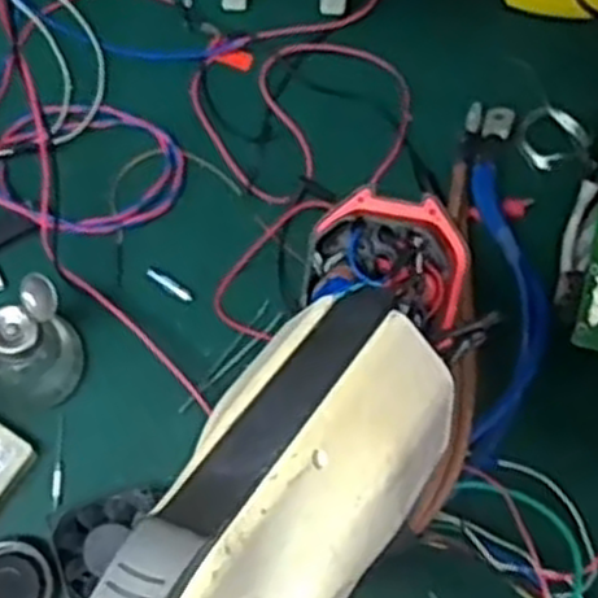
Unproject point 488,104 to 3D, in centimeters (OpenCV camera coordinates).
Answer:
(16.1, -16.5, 89.8)

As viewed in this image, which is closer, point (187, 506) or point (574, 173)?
point (187, 506)

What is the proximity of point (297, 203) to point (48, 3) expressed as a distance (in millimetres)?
287

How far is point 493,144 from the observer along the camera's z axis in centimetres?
87.8

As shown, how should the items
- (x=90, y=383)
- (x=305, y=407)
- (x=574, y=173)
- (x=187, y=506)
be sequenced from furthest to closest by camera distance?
(x=574, y=173)
(x=90, y=383)
(x=305, y=407)
(x=187, y=506)

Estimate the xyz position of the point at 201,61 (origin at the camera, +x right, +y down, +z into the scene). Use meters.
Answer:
(-0.088, -0.208, 0.892)

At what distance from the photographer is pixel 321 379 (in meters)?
0.322

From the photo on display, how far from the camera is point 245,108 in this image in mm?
880

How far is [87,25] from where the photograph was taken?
89.0 centimetres

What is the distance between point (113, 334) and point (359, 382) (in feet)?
1.603

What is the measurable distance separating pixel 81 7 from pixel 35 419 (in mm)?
380

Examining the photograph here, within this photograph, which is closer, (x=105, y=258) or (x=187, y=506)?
(x=187, y=506)

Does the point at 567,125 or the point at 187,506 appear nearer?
the point at 187,506

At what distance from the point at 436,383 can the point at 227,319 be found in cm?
46.9

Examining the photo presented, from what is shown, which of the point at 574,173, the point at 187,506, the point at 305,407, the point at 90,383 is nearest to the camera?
the point at 187,506

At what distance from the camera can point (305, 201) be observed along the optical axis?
2.791 feet

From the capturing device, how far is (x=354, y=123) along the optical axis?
2.920 feet

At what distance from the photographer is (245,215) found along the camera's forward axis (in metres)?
0.847

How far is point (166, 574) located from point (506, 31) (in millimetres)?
782

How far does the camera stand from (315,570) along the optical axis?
0.978 ft

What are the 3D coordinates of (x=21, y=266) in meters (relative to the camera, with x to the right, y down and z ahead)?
(-0.234, -0.027, 0.818)

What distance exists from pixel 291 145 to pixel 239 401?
0.579m

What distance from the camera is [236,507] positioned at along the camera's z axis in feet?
0.895
